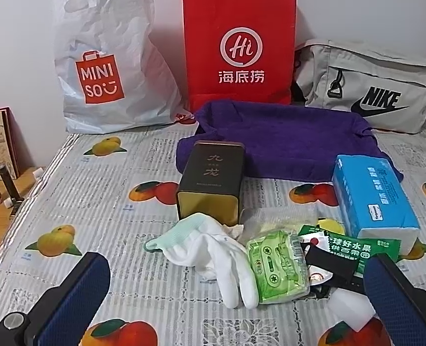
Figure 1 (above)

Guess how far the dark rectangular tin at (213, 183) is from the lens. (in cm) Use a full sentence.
In this image, the depth of the dark rectangular tin at (213, 183) is roughly 38.3cm.
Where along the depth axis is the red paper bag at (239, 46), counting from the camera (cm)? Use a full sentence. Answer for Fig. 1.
The camera is separated from the red paper bag at (239, 46) by 58.0cm.
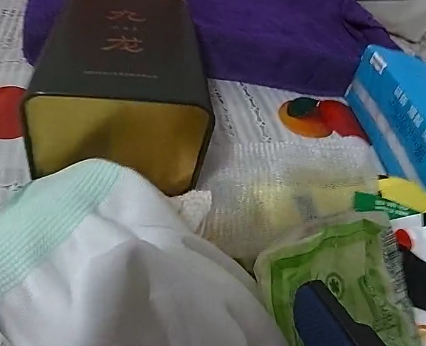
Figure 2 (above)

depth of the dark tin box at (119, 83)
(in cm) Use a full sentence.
The estimated depth of the dark tin box at (119, 83) from the camera is 14.4cm.
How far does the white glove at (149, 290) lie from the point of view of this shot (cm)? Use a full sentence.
Along the camera's viewing axis, the white glove at (149, 290) is 10.2cm out.
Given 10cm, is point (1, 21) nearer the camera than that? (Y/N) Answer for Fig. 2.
N
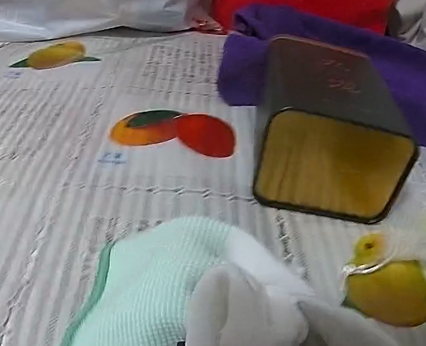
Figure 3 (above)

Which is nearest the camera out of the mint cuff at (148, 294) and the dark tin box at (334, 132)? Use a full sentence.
Depth-wise, of the mint cuff at (148, 294) and the dark tin box at (334, 132), the nearer is the mint cuff.
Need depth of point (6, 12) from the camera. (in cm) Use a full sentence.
The depth of point (6, 12) is 37.3cm.
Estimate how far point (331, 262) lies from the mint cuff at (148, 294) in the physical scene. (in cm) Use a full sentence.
A straight line from the mint cuff at (148, 294) to point (331, 262) would be 9.6cm long.
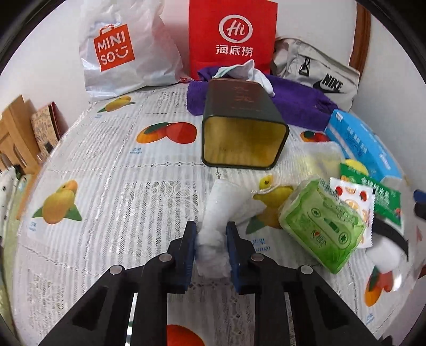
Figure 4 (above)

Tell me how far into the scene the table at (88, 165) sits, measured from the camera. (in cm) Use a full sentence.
The estimated depth of the table at (88, 165) from the camera is 17.0cm.
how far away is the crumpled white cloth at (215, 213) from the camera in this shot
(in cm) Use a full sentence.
The camera is separated from the crumpled white cloth at (215, 213) by 12.4cm.
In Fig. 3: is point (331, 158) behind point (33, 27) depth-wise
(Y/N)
N
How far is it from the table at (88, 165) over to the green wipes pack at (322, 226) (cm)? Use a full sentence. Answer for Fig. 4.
The direct distance between the table at (88, 165) and the green wipes pack at (322, 226) works out to 26.1cm.
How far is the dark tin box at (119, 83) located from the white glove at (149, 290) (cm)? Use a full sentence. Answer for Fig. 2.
The estimated distance from the white glove at (149, 290) to the dark tin box at (119, 83) is 8.3cm.
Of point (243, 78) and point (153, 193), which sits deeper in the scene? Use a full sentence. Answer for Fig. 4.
In terms of distance to the camera, between point (243, 78) and point (153, 193) the larger belongs to point (243, 78).
